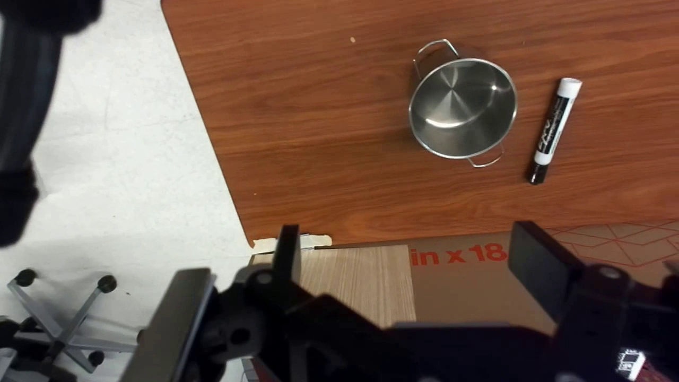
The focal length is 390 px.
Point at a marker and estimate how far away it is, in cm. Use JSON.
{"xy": [555, 125], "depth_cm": 41.7}
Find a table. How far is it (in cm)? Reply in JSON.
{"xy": [319, 132], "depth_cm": 46.1}
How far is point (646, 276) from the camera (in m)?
0.433
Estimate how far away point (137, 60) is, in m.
1.256
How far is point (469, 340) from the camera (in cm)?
9.1
